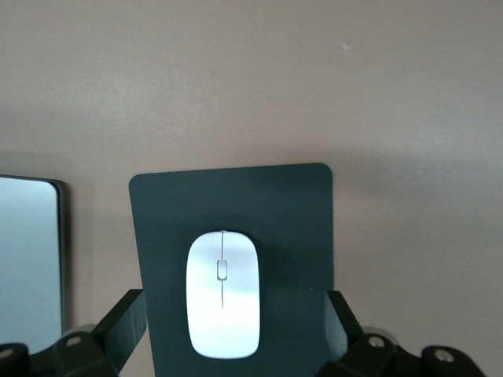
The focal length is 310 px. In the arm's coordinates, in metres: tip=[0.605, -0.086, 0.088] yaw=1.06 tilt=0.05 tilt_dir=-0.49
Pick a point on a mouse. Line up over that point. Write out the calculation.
Mouse: pixel (222, 261)
Where the gripper would land: (240, 256)
Offset right in the picture ≈ -0.014 m
Offset up in the picture ≈ -0.003 m
Picture right, in the arm's axes = (cos(yaw), sin(yaw)) = (cos(1.06), sin(1.06)) = (0.489, 0.872)
Picture up, in the arm's axes = (-sin(yaw), cos(yaw)) = (-0.872, 0.489)
Move = offset right × picture right + offset up × picture up = -0.014 × (0.489, 0.872) + (-0.003) × (-0.872, 0.489) = (-0.004, -0.014) m
New position = tip + move = (0.605, -0.086) + (-0.004, -0.014) = (0.601, -0.100) m
Distance to move = √((-0.004)² + (-0.014)²) = 0.015 m
Lined up before moving (within 0.02 m)? 0.015 < 0.02, so yes
